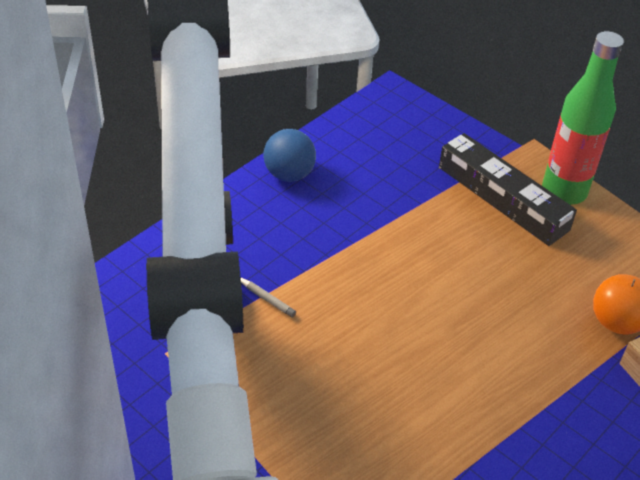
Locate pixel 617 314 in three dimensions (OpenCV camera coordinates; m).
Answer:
(0.324, 0.081, 1.074)

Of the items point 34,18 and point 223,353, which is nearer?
point 34,18

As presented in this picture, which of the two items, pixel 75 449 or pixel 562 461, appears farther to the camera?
pixel 562 461

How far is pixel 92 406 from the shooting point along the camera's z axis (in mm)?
726

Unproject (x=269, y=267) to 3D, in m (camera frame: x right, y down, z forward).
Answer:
(-0.060, 0.032, 1.162)

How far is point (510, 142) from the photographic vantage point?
1336 millimetres

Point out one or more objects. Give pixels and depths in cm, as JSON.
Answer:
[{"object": "ball", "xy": [289, 155], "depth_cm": 121.7}, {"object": "bottle", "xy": [584, 124], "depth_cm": 116.2}]

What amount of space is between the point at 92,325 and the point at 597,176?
1905mm

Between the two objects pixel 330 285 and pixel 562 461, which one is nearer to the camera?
pixel 562 461

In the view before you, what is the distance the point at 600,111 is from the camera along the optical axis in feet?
3.776

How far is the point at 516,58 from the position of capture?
274.1 centimetres

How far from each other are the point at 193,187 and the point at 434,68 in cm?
208.9

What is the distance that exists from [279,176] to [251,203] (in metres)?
0.049

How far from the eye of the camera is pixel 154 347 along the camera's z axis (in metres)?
1.074

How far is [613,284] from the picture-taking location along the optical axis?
1086 millimetres

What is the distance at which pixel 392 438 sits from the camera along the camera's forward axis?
1006mm

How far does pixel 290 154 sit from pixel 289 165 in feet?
0.045

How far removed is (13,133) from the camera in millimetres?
502
